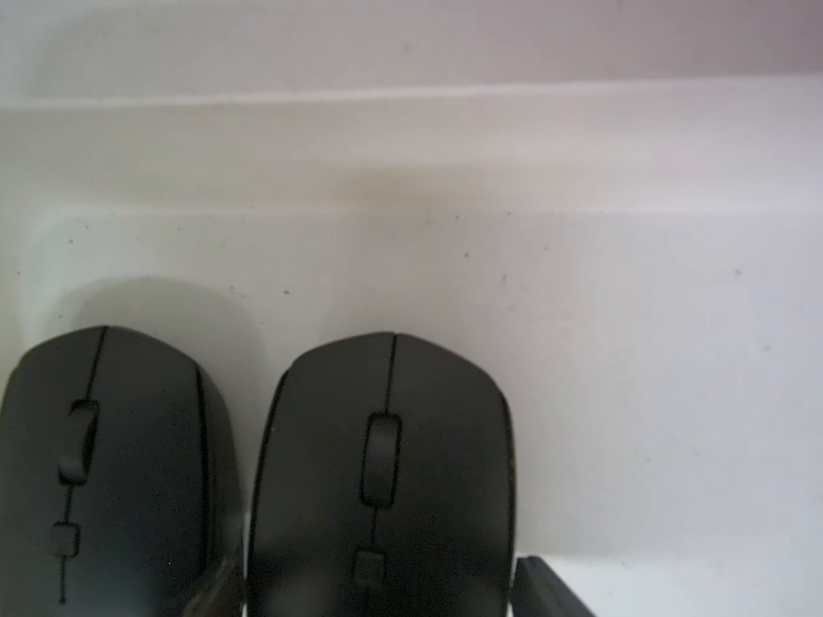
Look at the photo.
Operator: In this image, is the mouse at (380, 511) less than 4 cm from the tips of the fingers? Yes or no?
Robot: Yes.
